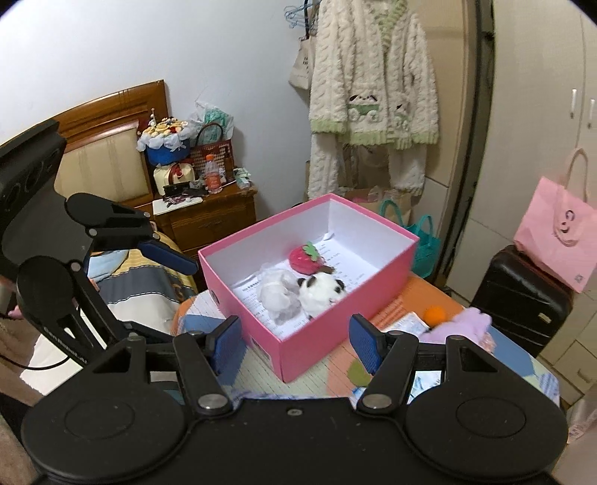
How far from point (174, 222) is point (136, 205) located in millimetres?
252

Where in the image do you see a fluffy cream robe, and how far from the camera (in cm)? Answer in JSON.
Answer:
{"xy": [373, 86], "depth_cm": 80.7}

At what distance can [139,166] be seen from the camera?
1073 mm

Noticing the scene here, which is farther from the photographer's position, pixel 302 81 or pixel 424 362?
pixel 302 81

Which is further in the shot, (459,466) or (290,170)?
(290,170)

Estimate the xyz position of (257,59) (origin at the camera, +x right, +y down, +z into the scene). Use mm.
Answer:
(-187, -1016, 1147)

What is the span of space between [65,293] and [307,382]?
0.31 metres

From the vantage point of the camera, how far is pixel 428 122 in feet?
2.99

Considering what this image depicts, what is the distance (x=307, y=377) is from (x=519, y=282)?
30.02 inches

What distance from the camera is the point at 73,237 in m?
0.15

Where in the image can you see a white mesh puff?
(279, 295)

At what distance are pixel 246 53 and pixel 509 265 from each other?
1.47 metres

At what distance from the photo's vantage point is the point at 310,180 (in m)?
1.08

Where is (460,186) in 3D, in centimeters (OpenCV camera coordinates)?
(53.2, -23.1, 75.2)

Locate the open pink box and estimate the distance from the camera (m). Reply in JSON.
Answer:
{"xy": [338, 325], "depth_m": 0.349}

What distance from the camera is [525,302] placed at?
644 mm

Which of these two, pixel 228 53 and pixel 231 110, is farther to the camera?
pixel 231 110

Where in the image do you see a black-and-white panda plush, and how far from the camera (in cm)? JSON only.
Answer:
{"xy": [322, 292], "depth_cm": 38.4}

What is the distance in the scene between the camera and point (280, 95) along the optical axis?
4.327 ft

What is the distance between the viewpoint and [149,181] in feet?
3.71

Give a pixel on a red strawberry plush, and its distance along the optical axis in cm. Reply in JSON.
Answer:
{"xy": [305, 257], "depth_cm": 49.5}

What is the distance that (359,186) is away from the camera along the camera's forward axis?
5.093 ft
